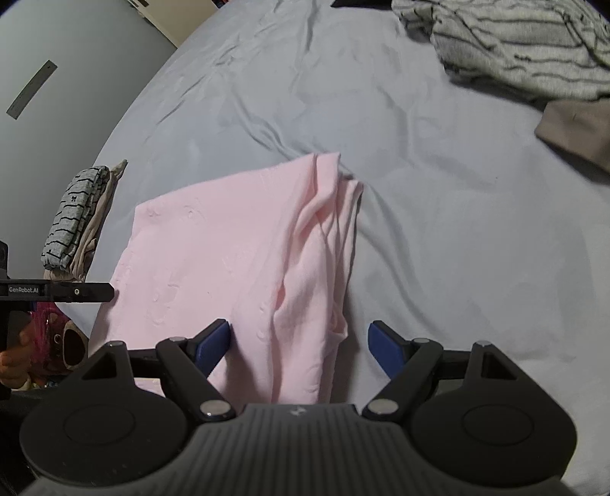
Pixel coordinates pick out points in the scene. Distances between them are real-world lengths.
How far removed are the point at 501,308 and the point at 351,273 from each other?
100 mm

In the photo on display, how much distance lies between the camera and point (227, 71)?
0.424m

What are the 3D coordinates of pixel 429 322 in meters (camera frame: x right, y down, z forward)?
(0.075, 0.038, 0.153)

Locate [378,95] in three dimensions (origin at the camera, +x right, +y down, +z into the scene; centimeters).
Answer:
(7.4, -15.7, 23.8)

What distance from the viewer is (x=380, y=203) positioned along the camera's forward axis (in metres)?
0.194

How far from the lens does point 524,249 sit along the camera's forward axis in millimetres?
138

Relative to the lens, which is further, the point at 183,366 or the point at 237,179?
the point at 237,179

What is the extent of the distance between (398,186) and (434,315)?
0.096 metres

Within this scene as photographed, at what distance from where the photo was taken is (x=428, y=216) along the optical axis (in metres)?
0.177

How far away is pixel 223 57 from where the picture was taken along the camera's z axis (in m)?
0.486

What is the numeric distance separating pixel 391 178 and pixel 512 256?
0.104 metres

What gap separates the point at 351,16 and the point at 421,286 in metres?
0.442

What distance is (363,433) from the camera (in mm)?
48

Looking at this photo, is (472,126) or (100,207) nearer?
(472,126)

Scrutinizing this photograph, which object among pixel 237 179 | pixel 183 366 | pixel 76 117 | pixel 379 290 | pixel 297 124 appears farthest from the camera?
pixel 76 117

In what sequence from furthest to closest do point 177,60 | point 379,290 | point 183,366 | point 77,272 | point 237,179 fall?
1. point 177,60
2. point 77,272
3. point 237,179
4. point 379,290
5. point 183,366

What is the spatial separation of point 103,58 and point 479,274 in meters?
2.219

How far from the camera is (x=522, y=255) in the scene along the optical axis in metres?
0.137

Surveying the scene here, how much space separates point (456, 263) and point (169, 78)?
2.951 feet

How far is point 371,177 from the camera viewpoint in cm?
20.7

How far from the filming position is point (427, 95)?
21.2 cm

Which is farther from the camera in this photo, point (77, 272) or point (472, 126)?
point (77, 272)

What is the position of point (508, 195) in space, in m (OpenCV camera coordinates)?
(0.139, -0.042, 0.152)
